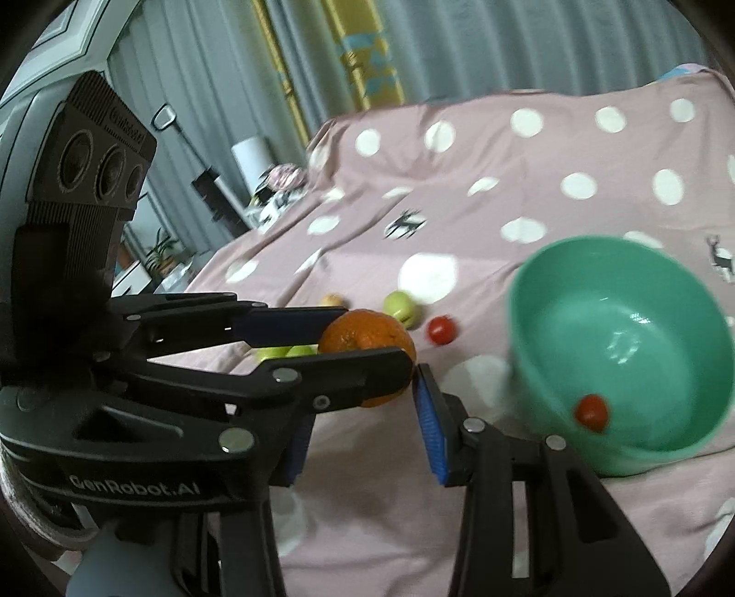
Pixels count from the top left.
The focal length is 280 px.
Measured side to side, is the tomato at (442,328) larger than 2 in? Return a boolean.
false
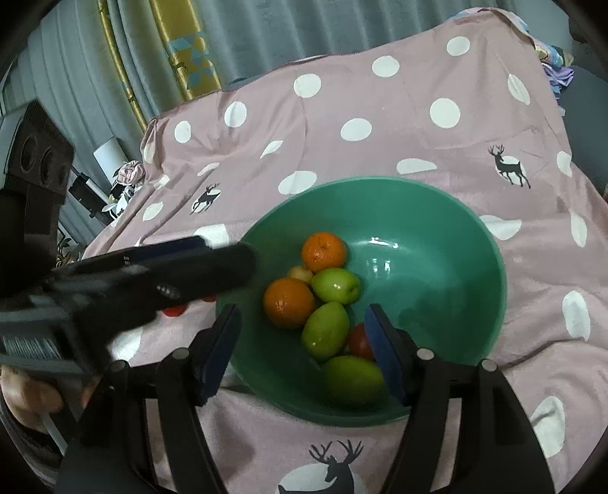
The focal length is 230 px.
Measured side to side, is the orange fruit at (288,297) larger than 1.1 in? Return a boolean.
true
